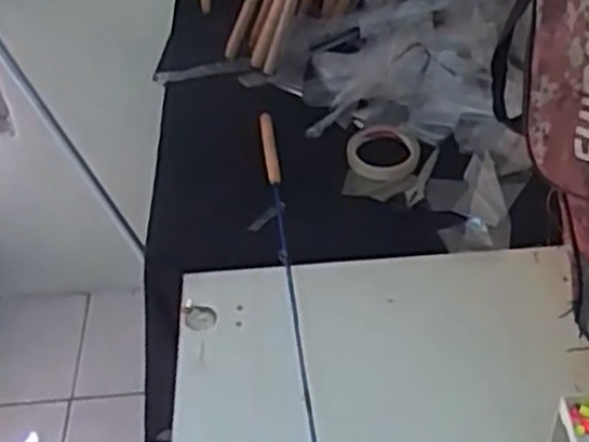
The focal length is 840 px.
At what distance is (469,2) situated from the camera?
1224 millimetres

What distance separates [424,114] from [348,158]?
0.13 m

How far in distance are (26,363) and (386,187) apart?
103.2 cm

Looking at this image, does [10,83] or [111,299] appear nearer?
[10,83]

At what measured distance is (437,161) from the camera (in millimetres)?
1073

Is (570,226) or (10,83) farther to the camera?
(10,83)

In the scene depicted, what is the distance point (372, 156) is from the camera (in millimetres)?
1084

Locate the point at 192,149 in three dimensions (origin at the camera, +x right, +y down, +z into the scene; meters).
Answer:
(-0.134, -0.095, 1.149)

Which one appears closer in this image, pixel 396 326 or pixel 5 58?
pixel 396 326

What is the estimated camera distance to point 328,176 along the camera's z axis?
1066mm

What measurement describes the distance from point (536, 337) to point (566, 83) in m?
0.34

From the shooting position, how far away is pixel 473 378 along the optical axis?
849mm

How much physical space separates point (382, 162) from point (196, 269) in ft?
0.91

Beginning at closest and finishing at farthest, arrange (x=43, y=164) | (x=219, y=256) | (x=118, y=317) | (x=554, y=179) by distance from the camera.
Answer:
(x=554, y=179), (x=219, y=256), (x=43, y=164), (x=118, y=317)

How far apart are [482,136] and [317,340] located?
1.250 ft

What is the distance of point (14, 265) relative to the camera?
5.786 feet

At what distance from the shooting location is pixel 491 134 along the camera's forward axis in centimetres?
108.1

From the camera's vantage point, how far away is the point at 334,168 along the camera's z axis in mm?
1079

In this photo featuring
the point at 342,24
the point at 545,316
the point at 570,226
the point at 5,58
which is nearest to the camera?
the point at 570,226

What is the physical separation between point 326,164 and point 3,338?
99.8 cm

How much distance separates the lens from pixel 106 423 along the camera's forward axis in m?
1.69

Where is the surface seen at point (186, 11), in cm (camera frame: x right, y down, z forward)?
(-16.6, -32.9, 135.4)

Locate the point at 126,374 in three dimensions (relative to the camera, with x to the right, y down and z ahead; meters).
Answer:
(-0.328, 0.305, 1.707)
